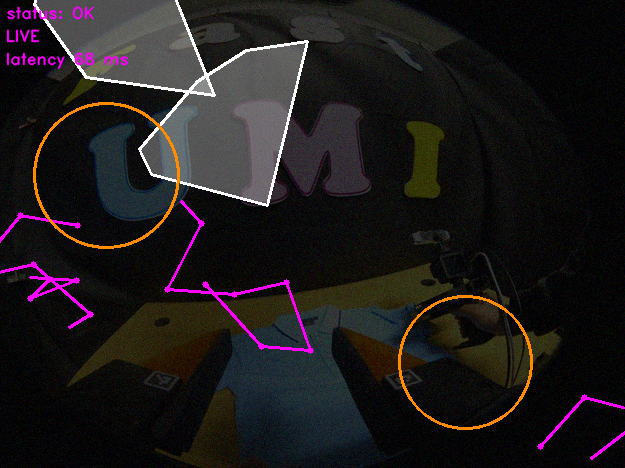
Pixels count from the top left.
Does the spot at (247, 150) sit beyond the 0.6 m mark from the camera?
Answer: No
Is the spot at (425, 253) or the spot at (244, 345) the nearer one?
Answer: The spot at (244, 345)
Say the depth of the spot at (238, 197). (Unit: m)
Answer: About 0.464 m
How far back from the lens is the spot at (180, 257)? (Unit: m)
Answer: About 0.476 m
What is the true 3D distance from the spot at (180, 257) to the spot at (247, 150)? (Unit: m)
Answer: About 0.359 m
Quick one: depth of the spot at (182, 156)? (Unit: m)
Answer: About 0.388 m
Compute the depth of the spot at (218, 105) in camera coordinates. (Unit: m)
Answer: About 0.383 m
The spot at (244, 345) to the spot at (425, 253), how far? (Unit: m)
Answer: About 0.711 m
